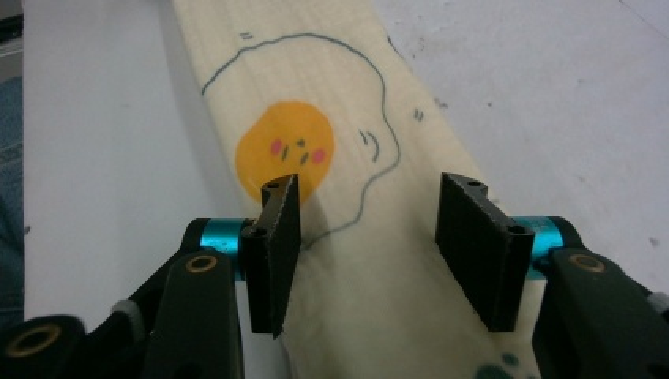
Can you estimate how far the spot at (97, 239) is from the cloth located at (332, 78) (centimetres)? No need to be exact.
Estimated: 10 cm.

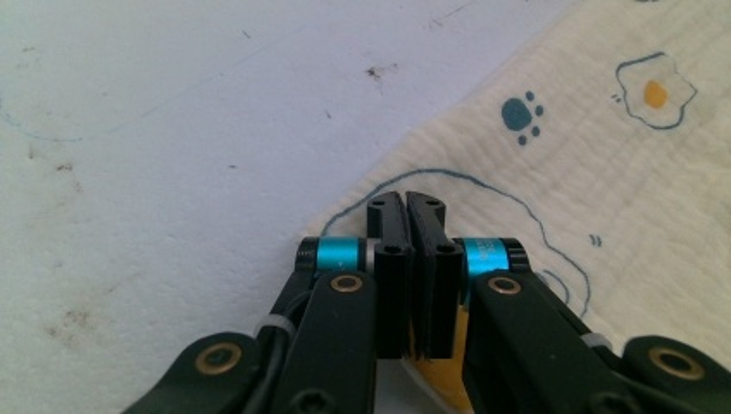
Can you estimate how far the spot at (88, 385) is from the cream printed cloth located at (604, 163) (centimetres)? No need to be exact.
Estimated: 16 cm.

